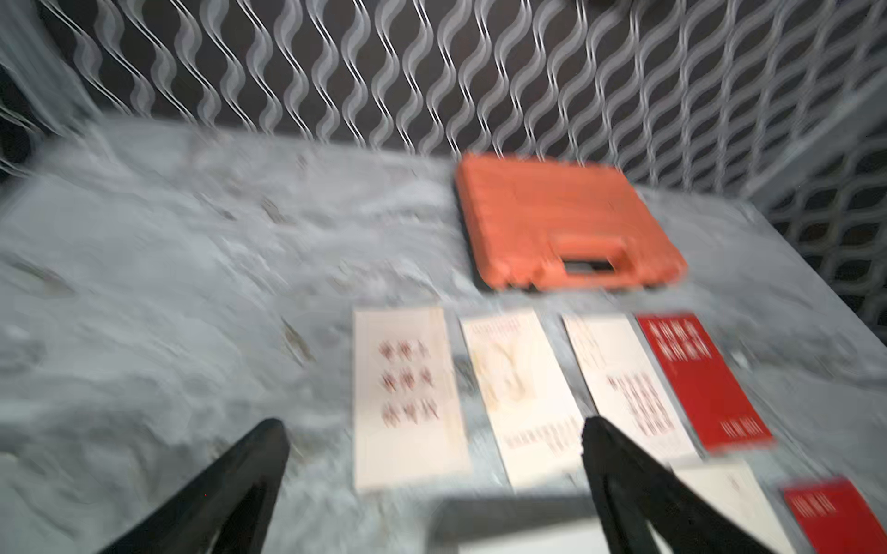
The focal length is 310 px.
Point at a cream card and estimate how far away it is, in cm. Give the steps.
Location: (411, 443)
Opposite edges: (354, 400), (457, 396)
Apparent span = √((457 − 354)² + (400 − 396)²) = 103 px
True span ≈ 9.3 cm
Distance from the camera = focal length × true span ÷ apparent span = 310 × 9.3 ÷ 103 = 28.0 cm
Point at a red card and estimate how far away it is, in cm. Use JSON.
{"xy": [725, 420], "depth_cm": 33.2}
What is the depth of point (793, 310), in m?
0.47
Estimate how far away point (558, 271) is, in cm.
33.5
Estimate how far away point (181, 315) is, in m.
0.28
